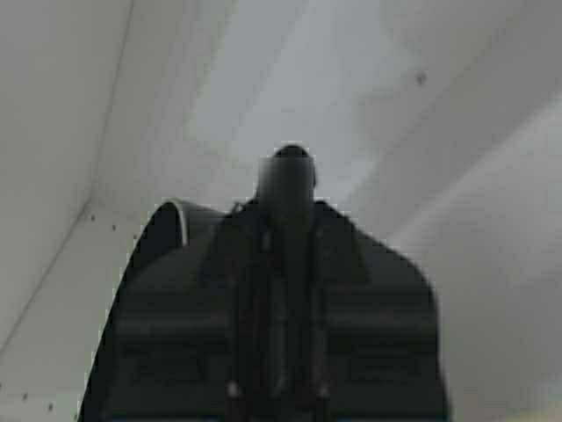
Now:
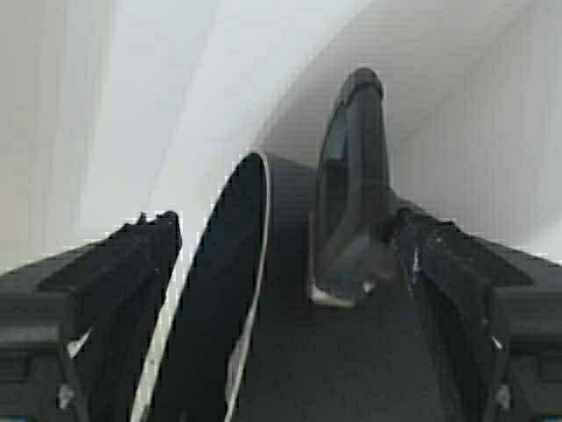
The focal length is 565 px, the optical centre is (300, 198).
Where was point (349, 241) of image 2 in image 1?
moved
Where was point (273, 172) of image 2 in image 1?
moved
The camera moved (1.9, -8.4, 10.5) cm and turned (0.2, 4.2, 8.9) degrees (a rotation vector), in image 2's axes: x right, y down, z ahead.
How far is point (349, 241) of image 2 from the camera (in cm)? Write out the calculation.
Same point in image 1: it moved, so can't triangulate
Estimated depth ≈ 16.6 cm
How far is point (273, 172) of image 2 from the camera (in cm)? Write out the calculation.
Same point in image 1: it moved, so can't triangulate
Estimated depth ≈ 25.9 cm
